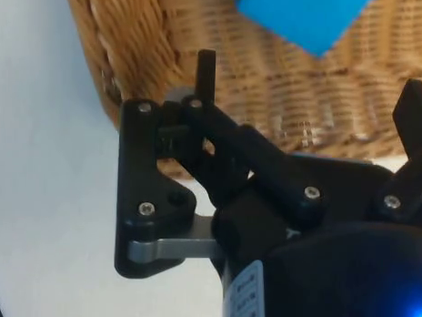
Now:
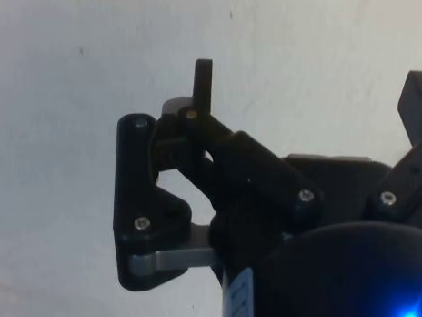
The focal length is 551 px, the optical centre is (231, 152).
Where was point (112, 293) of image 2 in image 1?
out of view
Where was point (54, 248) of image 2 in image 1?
out of view
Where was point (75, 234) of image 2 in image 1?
out of view
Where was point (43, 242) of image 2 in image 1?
out of view
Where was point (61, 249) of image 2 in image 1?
out of view
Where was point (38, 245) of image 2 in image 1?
out of view
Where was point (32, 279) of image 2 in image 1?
out of view
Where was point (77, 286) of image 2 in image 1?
out of view
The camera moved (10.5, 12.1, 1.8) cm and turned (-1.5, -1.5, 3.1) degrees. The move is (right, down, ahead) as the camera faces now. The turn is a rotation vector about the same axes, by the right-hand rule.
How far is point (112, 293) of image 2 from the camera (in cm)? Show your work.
Match in image 1: out of view, so can't triangulate
Depth: about 60.6 cm
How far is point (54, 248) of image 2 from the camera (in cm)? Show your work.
Match in image 1: out of view, so can't triangulate
Depth: about 55.0 cm
